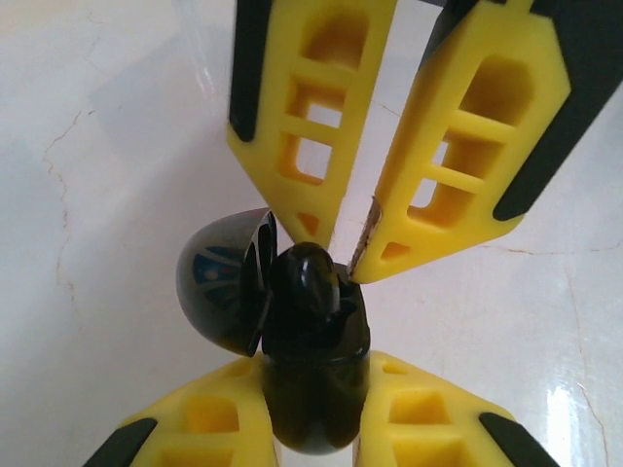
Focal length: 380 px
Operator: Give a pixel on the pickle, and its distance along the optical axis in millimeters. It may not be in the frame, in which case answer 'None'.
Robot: None
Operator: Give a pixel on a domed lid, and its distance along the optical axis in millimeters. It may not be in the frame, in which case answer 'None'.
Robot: [219, 282], 65 mm
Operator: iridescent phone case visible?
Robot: No.
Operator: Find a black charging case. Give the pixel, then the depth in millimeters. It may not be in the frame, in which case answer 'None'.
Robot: [314, 331], 69 mm
